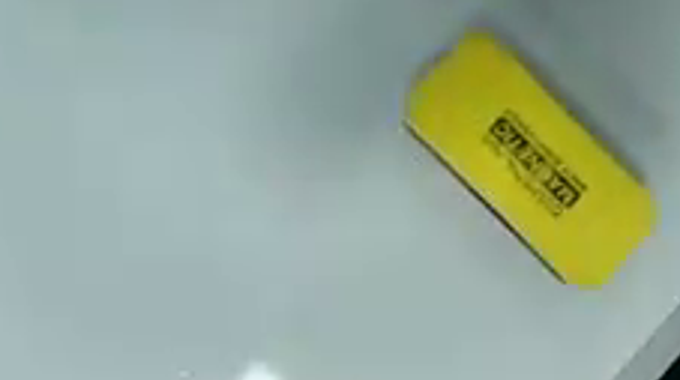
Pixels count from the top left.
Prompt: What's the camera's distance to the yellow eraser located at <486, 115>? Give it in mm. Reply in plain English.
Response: The camera sees the yellow eraser located at <486, 115> at a depth of 246 mm.

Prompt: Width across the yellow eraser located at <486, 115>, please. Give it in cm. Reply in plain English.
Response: The yellow eraser located at <486, 115> measures 4.9 cm across.

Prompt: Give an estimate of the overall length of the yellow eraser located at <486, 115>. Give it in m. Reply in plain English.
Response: The span of the yellow eraser located at <486, 115> along its longest direction is 0.109 m.

